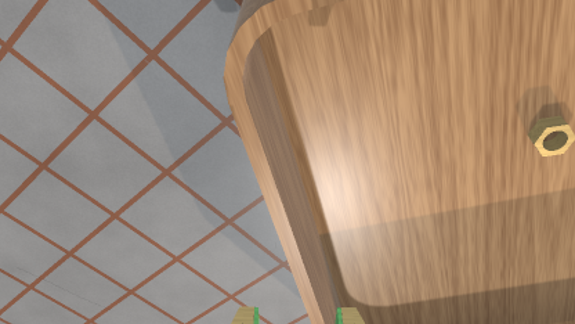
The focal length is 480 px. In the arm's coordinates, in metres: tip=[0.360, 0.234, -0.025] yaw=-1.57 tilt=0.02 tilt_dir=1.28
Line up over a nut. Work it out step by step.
Nut: at (556, 141)
Spot straight below the gripper: (297, 251)
Gap right in the image ≈ 0.098 m
Gap up in the image ≈ 0.017 m
Image right, in the arm's axes = (cos(yaw), sin(yaw)) = (cos(-1.57), sin(-1.57)) = (0.001, -1.000)
Image up, in the arm's axes = (-sin(yaw), cos(yaw)) = (1.000, 0.001)
Move = gap right × image right + gap up × image up = 0.098 × (0.001, -1.000) + 0.017 × (1.000, 0.001) = (0.017, -0.098) m
Target = tip + move = (0.360, 0.234) + (0.017, -0.098) = (0.377, 0.136) m
Distance to move = √(0.017² + (-0.098)²) = 0.099 m
Already lined up (within 0.02 m)? 0.099 ≥ 0.02, so no
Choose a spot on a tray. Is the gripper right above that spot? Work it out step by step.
Tray: at (454, 165)
Spot straight below the gripper: (297, 251)
Gap right in the image ≈ 0.063 m
Gap up in the image ≈ 0.003 m
Image right, in the arm's axes = (cos(yaw), sin(yaw)) = (cos(-1.57), sin(-1.57)) = (0.001, -1.000)
Image up, in the arm's axes = (-sin(yaw), cos(yaw)) = (1.000, 0.001)
Move = gap right × image right + gap up × image up = 0.063 × (0.001, -1.000) + 0.003 × (1.000, 0.001) = (0.003, -0.063) m
Target = tip + move = (0.360, 0.234) + (0.003, -0.063) = (0.363, 0.171) m
Distance to move = √(0.003² + (-0.063)²) = 0.063 m
Lined up (within 0.02 m)? 0.063 ≥ 0.02, so no
